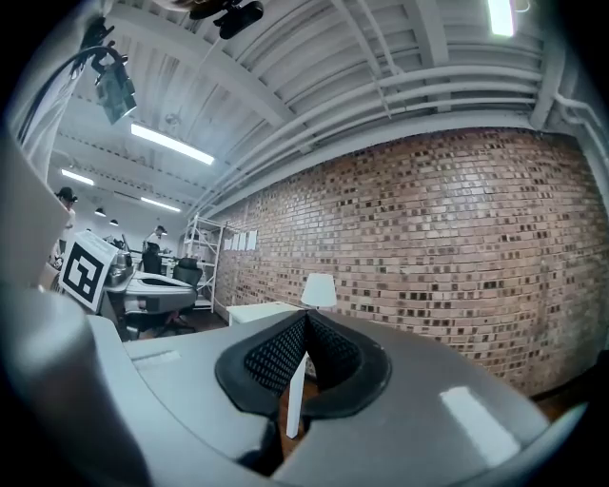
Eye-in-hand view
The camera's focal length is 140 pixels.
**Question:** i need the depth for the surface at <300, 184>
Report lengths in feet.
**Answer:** 5.6 ft

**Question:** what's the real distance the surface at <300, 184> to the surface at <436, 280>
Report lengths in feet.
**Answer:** 5.5 ft

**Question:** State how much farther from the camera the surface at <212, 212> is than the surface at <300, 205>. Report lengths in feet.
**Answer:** 6.8 ft

